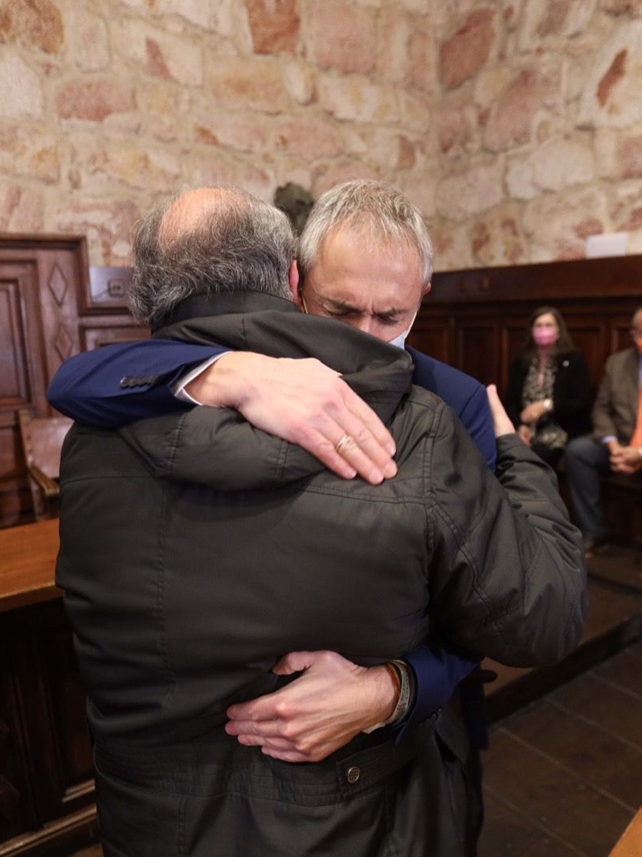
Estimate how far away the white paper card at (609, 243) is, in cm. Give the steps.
Edges: (584, 247), (628, 243)
Real span: about 28.1 cm
Apparent span = sqrt((628 - 584)^2 + (247 - 243)^2) = 44 px
Focal length: about 630 px
Depth = focal length * real span / apparent span = 630 * 28.1 / 44 = 402.3 cm
